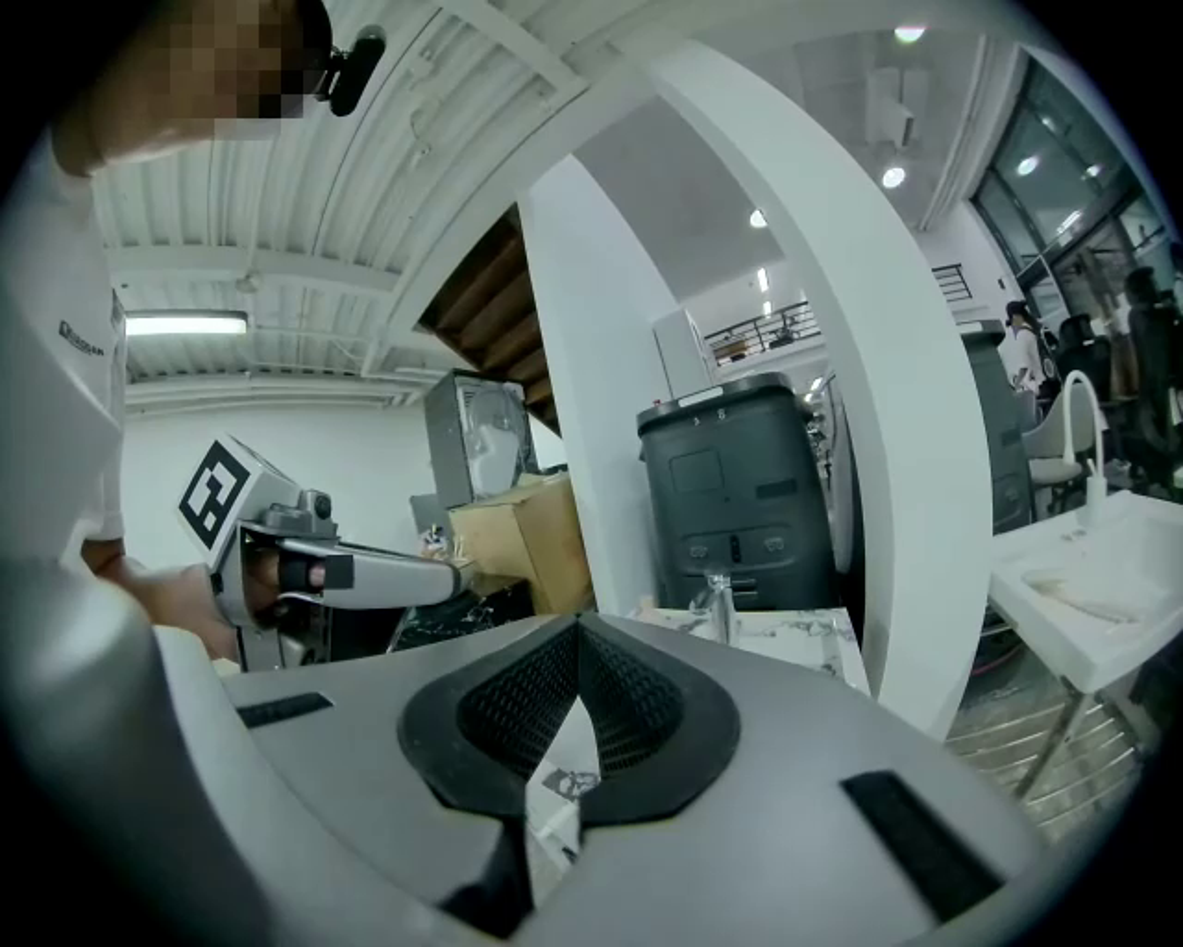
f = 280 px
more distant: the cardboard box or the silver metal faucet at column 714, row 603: cardboard box
